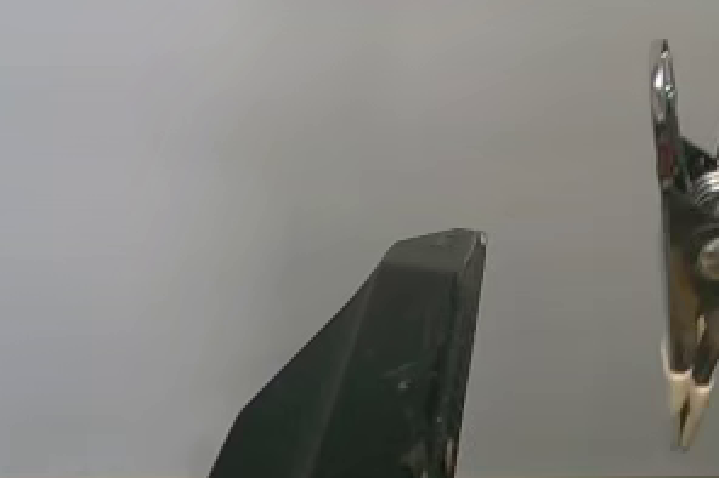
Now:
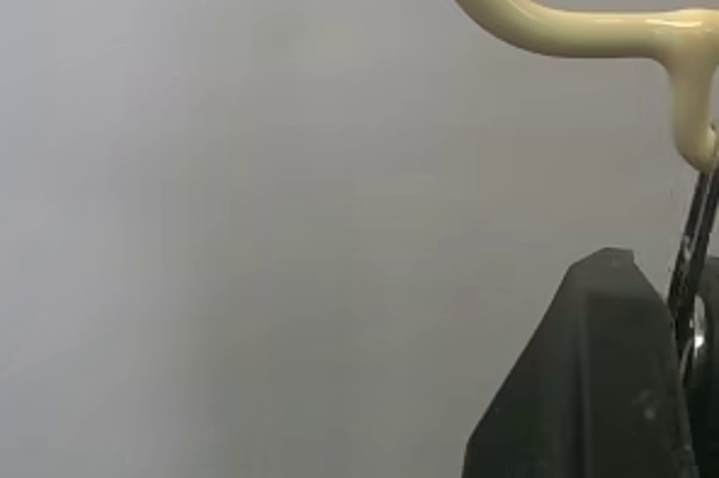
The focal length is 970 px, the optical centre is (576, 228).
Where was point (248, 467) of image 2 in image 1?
hidden
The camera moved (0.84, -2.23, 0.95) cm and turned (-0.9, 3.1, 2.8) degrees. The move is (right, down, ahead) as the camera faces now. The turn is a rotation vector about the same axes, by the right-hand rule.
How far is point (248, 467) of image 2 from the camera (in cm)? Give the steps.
Match in image 1: hidden, so can't triangulate
Estimated depth ≈ 89.7 cm
